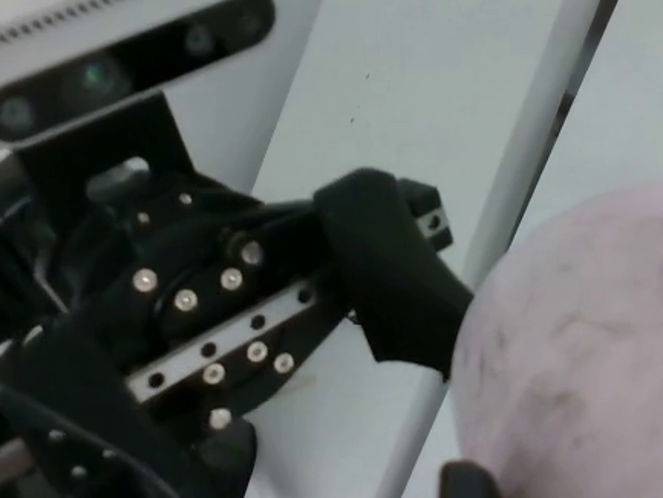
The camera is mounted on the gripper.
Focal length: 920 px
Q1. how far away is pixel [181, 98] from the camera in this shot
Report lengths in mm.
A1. 1203 mm.

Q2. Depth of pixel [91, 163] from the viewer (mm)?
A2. 274 mm from the camera.

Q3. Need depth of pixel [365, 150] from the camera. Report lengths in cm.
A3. 98.2 cm or so.

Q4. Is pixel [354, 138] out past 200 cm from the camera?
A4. no

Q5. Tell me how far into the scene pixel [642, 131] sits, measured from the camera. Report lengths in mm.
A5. 592 mm, roughly.

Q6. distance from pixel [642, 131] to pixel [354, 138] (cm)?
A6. Just about 47.1 cm.

